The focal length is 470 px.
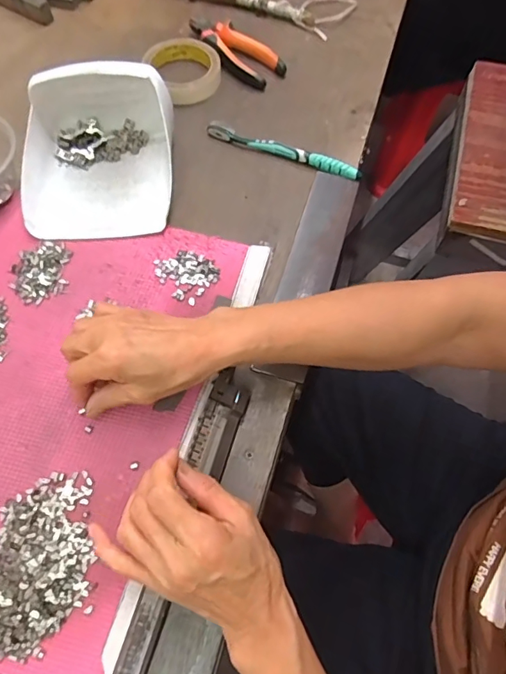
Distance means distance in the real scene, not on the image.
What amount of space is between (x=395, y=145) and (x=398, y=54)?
11.76 inches

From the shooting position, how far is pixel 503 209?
556mm

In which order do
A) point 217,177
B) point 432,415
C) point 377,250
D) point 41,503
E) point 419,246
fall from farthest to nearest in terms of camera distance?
point 419,246
point 377,250
point 432,415
point 217,177
point 41,503

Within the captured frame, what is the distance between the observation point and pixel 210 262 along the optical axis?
46.8 centimetres

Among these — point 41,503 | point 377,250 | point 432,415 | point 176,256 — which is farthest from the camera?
point 377,250

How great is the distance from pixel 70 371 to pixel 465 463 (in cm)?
45.2

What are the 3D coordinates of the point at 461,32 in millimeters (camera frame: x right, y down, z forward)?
(470, -688, 1065)

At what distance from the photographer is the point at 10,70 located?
624mm

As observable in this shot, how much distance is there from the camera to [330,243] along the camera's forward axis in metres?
0.481

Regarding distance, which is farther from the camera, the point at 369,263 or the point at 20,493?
the point at 369,263

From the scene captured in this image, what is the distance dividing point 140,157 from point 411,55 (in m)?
0.923

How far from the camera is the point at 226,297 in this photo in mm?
454

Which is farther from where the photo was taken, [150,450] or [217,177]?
[217,177]

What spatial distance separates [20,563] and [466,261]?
0.578m

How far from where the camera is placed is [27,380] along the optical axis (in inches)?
16.57

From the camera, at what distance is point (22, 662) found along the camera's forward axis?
1.074ft

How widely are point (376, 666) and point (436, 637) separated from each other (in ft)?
0.299

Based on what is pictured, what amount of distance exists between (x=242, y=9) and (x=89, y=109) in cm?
29.5

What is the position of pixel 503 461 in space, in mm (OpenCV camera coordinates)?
(291, 145, 548)

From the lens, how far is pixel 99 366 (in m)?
0.346

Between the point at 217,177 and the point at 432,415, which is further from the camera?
the point at 432,415

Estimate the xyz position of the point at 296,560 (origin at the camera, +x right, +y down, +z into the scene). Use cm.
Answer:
(5.1, 25.8, 54.4)

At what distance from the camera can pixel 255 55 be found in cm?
61.7
